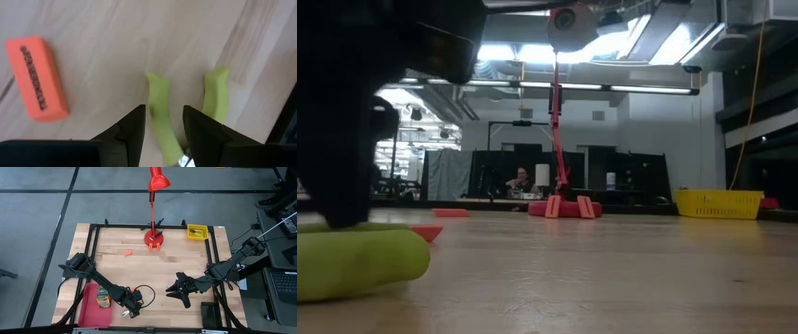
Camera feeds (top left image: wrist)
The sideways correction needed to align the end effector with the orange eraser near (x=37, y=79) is eighty-four millimetres to the left.
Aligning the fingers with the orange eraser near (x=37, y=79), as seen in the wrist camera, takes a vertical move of twenty-five millimetres up.
